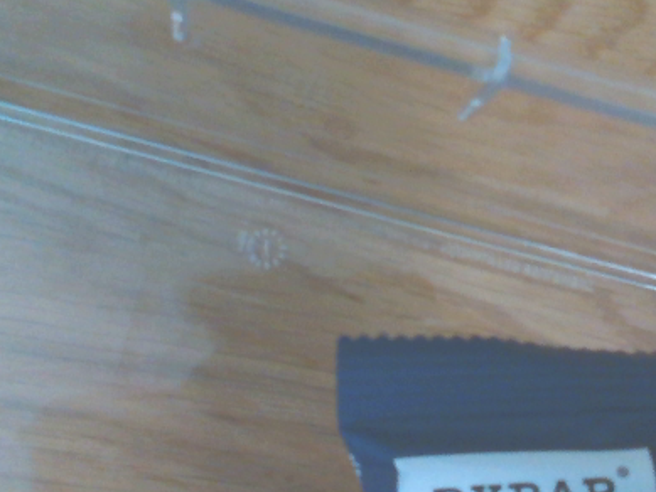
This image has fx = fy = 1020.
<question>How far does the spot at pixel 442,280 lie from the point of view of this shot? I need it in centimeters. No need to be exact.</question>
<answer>20 cm</answer>
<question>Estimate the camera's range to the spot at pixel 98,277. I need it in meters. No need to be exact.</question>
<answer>0.19 m</answer>
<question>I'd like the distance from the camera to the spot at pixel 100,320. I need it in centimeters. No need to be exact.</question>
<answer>19 cm</answer>
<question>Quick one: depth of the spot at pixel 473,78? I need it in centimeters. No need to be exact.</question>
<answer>20 cm</answer>
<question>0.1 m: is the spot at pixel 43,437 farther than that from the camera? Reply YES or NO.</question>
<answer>YES</answer>
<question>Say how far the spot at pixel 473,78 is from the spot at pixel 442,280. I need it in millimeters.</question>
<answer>40 mm</answer>
